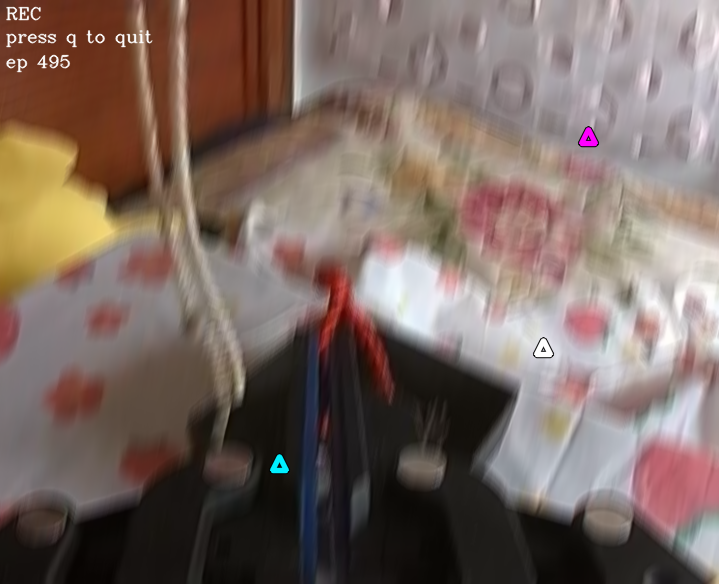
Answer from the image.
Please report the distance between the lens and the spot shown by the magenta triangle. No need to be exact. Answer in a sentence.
It's roughly 193 cm from the lens.
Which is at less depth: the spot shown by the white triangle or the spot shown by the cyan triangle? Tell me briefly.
Should be the spot shown by the cyan triangle.
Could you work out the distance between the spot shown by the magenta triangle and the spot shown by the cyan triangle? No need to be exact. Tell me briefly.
Estimated: 209 cm.
